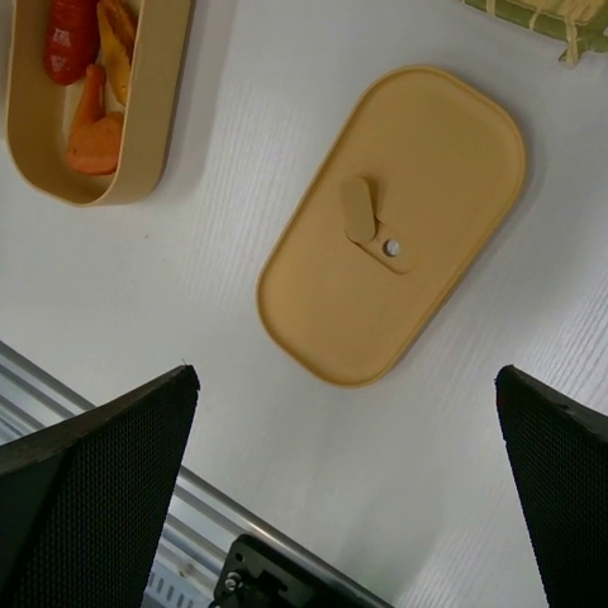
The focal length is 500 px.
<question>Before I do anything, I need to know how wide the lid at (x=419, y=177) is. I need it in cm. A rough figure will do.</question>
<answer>10 centimetres</answer>
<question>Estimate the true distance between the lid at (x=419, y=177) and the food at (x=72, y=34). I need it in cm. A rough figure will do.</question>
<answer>24 centimetres</answer>
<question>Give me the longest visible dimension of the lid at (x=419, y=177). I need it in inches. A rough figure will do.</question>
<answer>7 inches</answer>
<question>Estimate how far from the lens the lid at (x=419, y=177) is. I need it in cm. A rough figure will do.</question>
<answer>27 centimetres</answer>
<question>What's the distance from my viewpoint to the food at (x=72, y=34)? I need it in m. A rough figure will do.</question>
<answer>0.31 metres</answer>
